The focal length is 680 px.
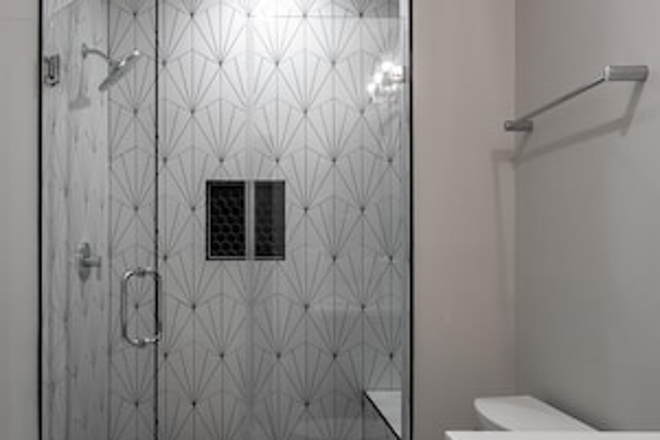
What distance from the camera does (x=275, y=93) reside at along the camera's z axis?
280 centimetres

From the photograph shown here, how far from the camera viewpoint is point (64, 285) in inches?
85.7

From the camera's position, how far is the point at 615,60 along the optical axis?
1760mm

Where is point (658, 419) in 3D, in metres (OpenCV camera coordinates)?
(0.70, 0.44, 1.55)

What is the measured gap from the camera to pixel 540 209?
2184 millimetres

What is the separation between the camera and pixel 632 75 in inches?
63.7

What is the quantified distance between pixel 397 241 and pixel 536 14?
2.78ft

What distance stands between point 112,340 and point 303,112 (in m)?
1.21

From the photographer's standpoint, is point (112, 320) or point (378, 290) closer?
point (112, 320)

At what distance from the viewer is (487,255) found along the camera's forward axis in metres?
2.36

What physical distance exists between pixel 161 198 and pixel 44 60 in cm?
83

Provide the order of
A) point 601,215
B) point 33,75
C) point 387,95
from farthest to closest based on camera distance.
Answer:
point 387,95 > point 33,75 > point 601,215

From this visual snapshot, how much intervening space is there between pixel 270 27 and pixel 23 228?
1.46m

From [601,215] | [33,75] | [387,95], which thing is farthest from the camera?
[387,95]

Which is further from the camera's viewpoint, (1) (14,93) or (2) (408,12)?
(2) (408,12)

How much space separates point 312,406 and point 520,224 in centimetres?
104

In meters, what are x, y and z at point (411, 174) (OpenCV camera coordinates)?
(0.26, -0.15, 2.34)

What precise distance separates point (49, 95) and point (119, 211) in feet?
1.52

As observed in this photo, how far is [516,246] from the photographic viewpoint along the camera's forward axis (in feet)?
7.74

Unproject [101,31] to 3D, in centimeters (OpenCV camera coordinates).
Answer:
(-78, -64, 224)

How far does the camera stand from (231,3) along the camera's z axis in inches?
125

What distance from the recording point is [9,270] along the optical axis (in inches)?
75.8

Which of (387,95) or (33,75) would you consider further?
(387,95)
